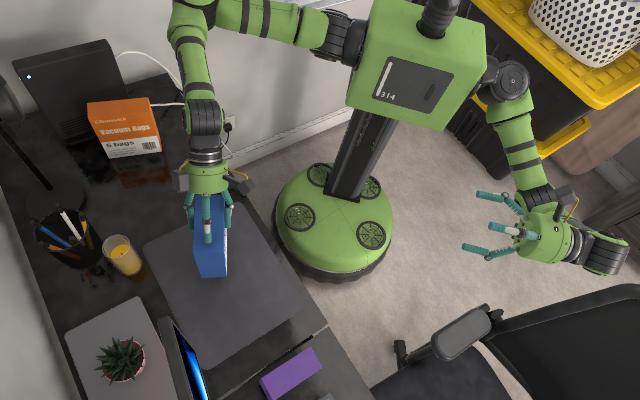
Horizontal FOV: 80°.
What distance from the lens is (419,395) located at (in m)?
1.056

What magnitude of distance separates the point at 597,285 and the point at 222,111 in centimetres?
223.0

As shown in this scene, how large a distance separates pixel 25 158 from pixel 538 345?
1293 millimetres

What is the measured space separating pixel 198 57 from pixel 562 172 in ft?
8.010

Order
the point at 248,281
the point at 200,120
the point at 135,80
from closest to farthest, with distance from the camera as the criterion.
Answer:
1. the point at 200,120
2. the point at 248,281
3. the point at 135,80

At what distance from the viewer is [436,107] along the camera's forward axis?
940mm

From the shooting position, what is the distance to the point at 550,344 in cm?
92.7

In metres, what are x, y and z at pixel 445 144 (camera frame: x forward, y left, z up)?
(2.339, -0.773, 0.342)

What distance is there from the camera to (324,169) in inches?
70.78

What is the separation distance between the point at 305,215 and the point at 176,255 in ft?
2.512

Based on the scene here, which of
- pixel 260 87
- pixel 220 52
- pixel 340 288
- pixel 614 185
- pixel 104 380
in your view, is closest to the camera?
pixel 104 380

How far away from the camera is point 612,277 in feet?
6.837

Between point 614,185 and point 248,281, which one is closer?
point 248,281

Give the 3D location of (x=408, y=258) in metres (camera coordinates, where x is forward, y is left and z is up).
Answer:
(1.917, -0.447, -0.295)

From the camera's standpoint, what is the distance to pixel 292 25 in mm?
827

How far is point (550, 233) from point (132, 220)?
0.939 meters

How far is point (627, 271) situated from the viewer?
2.122 meters

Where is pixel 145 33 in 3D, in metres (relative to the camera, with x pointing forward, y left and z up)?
(1.115, 0.512, 0.489)

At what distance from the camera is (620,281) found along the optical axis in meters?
2.081

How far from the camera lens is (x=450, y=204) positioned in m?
2.126

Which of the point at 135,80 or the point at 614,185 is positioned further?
the point at 614,185

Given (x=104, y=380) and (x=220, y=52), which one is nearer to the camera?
(x=104, y=380)

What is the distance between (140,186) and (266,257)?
0.398m
